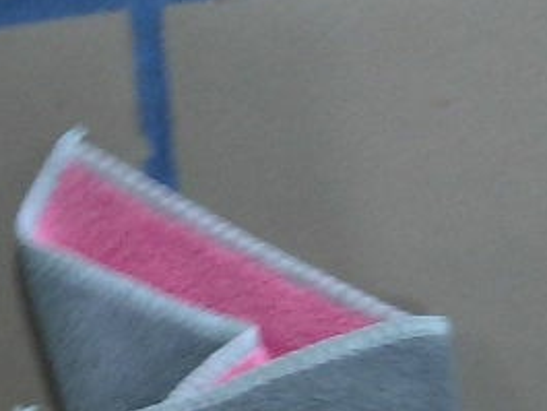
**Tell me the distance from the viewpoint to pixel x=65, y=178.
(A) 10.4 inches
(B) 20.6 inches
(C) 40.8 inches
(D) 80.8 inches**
(A) 10.4 inches

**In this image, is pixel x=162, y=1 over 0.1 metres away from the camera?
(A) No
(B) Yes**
(B) Yes

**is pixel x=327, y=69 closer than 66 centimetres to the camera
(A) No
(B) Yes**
(B) Yes

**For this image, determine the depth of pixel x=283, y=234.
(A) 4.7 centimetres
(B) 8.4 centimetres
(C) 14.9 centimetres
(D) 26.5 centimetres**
(D) 26.5 centimetres

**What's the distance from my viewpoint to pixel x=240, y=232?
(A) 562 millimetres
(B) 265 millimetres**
(B) 265 millimetres

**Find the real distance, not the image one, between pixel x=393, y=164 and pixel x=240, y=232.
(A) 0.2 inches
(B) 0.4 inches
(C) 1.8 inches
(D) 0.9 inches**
(C) 1.8 inches

